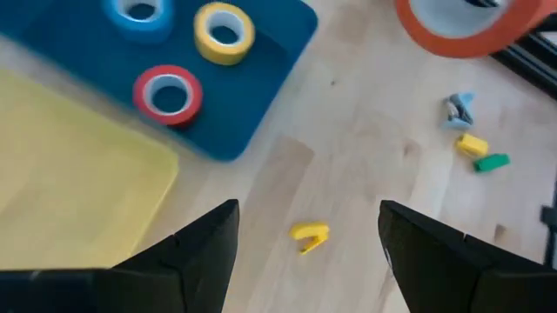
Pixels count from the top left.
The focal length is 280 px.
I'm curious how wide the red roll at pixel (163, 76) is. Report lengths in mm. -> 64
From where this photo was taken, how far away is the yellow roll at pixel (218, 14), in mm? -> 298
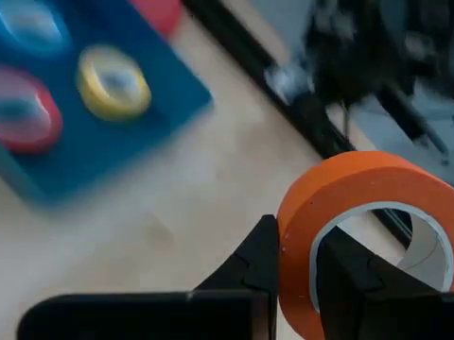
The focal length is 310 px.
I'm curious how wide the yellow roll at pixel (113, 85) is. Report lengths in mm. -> 64
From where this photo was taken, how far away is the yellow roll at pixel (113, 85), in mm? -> 303
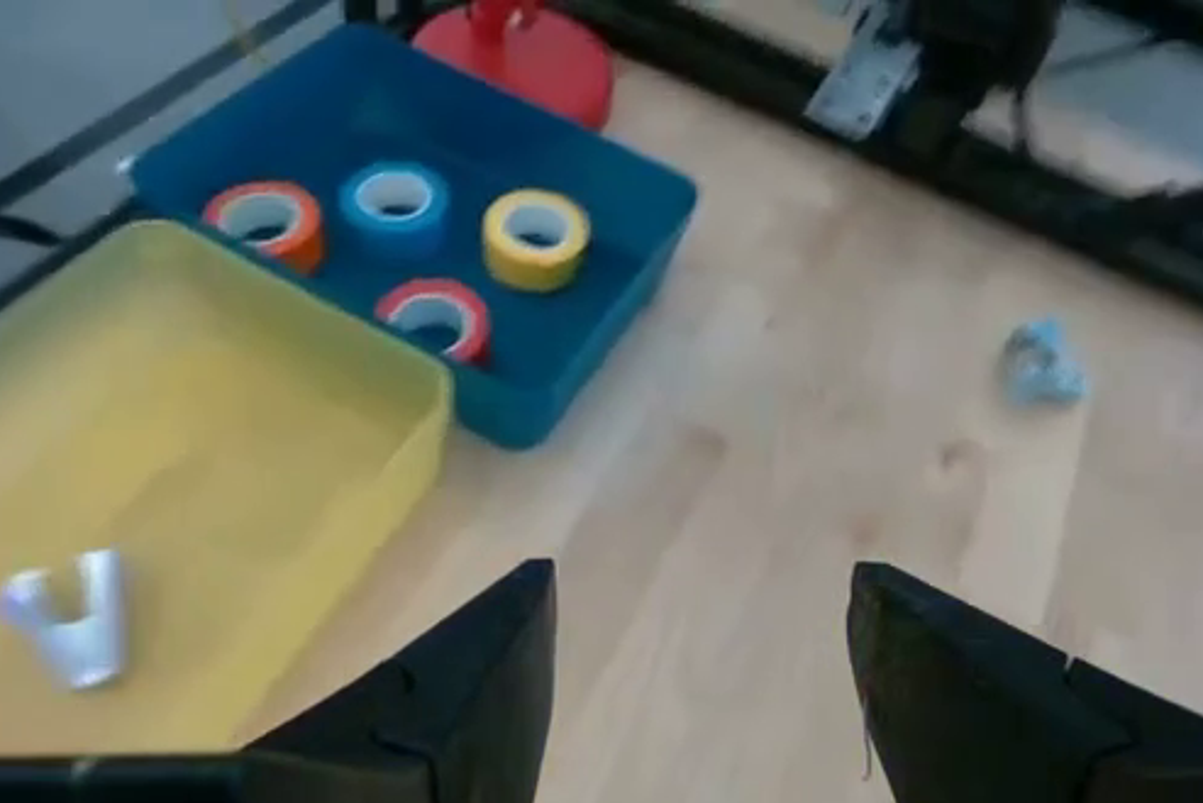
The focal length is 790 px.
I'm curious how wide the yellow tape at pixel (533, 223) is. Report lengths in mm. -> 61
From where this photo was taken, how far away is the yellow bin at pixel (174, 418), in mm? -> 400
